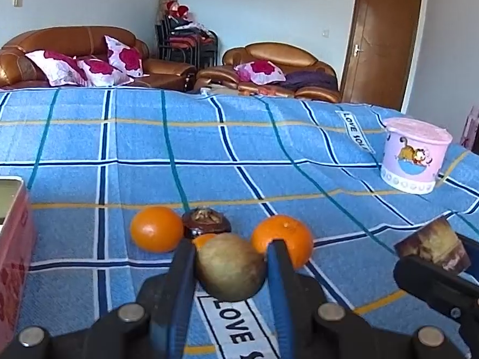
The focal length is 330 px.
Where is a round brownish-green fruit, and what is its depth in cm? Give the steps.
Position in the image: (229, 268)
Opposite edges: (204, 243), (254, 293)
Apparent size = √((254 - 204)² + (293 - 243)²) = 71 px
Physical size ≈ 2.5 cm
Distance = focal length × physical size / apparent size = 330 × 2.5 / 71 = 11.6 cm
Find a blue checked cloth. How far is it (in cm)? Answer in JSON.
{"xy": [94, 155], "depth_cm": 35.1}
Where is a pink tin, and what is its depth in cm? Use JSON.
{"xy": [416, 146], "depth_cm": 38.0}
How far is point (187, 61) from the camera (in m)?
3.84
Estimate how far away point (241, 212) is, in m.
0.31
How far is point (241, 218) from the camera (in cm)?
30.0
